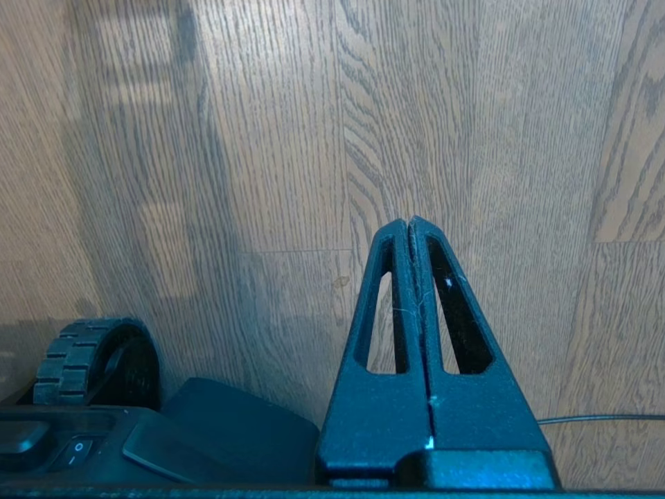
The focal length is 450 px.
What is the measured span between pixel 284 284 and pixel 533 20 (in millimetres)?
361

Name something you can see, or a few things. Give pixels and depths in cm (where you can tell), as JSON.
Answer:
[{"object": "floor", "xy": [621, 138], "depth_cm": 40.3}, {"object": "thin cable", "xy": [655, 418]}]

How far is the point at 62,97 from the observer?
460mm

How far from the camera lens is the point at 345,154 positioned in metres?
0.45

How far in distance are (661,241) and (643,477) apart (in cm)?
35.6

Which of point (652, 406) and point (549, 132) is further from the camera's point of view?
point (652, 406)

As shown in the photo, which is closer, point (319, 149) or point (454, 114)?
point (454, 114)

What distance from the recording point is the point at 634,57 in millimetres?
375

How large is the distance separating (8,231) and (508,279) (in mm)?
559

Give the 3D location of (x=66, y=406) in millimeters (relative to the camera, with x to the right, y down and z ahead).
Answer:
(-252, 150, 448)

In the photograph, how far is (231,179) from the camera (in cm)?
47.4

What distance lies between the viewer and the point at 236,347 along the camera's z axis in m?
0.56

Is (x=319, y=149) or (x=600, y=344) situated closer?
(x=319, y=149)

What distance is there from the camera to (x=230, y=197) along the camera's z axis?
0.48 m

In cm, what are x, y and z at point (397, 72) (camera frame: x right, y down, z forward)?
(6.0, -16.3, 40.9)

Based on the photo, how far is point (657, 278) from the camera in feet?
1.49

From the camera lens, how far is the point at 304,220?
0.48 m

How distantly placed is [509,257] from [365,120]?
8.24 inches
